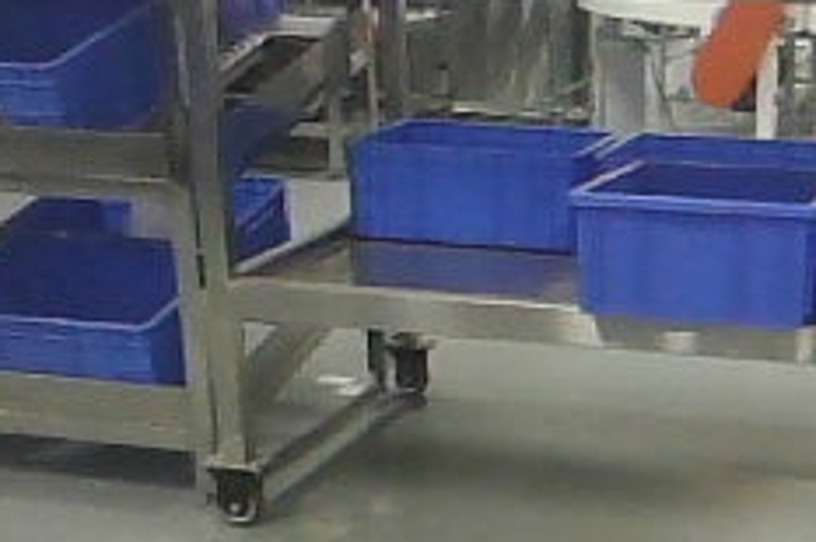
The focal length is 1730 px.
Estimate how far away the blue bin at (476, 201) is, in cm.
271.9
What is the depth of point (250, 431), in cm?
279.5
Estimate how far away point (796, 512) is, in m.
2.75
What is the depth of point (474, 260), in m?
2.66
